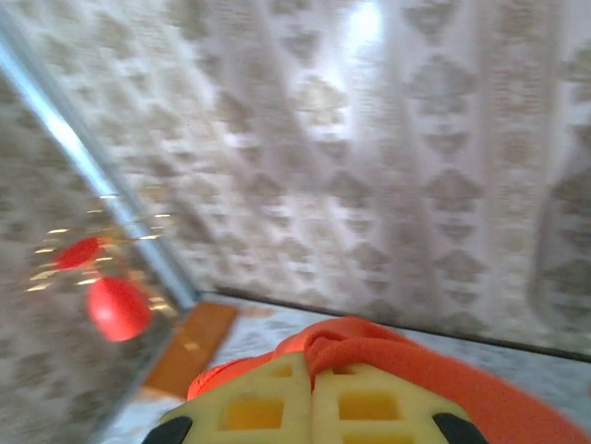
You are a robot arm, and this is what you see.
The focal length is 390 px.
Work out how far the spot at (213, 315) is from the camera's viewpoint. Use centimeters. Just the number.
85.5

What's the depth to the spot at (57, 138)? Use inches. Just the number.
27.8

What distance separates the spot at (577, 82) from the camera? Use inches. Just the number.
13.2

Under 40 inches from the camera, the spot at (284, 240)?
Yes.

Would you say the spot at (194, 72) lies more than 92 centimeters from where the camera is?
No.

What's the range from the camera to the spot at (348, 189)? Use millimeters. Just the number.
544

